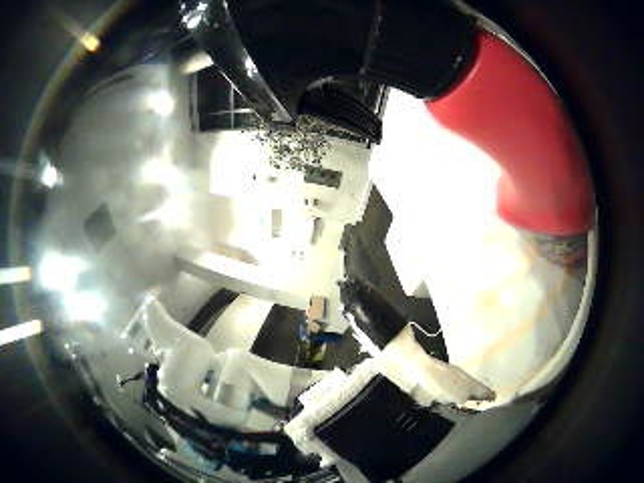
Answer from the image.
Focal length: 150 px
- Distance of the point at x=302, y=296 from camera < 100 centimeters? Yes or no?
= no
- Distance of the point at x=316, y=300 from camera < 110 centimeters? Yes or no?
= no
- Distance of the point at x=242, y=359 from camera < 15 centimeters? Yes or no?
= no
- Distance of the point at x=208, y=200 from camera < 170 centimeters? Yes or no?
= no
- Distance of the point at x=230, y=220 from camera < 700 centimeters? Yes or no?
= yes
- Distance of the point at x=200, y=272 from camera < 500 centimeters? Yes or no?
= yes
